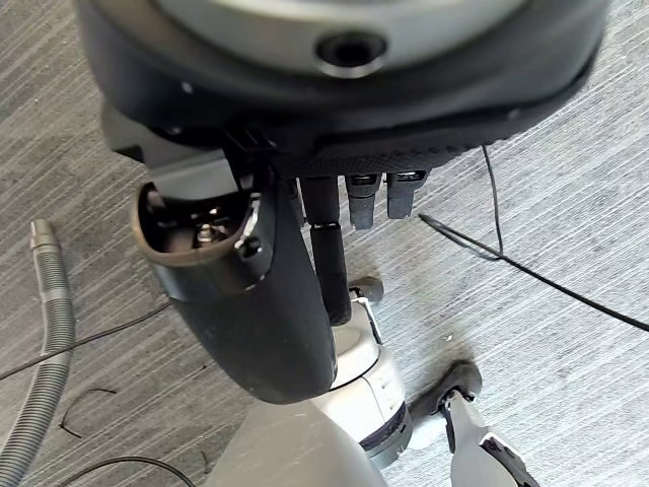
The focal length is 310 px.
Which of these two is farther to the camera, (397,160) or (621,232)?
(621,232)

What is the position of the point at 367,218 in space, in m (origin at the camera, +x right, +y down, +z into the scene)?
(0.024, -0.019, 0.169)

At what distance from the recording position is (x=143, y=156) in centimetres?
6.3

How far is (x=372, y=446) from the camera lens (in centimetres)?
23.2

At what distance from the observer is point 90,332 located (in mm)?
655

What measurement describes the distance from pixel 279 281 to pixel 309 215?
8.8 cm

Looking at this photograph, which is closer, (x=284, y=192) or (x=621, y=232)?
(x=284, y=192)

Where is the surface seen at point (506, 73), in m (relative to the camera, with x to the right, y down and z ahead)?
(0.028, -0.028, 0.048)

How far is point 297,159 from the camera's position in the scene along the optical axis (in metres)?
0.070

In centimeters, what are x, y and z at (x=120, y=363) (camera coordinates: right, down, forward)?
(-43.4, 23.6, 65.6)

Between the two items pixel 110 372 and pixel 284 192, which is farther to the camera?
pixel 110 372

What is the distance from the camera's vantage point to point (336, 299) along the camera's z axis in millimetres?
166

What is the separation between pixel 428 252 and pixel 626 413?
52.5 cm

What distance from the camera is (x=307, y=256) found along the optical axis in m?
0.090

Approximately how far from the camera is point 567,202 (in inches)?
22.66

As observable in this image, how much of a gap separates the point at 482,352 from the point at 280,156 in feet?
2.205

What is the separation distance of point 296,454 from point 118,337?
0.677 meters

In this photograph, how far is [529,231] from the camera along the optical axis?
58.5 cm

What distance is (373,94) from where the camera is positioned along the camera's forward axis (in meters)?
0.048

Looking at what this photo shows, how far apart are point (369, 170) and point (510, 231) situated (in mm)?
616

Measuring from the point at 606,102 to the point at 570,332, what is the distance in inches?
17.12
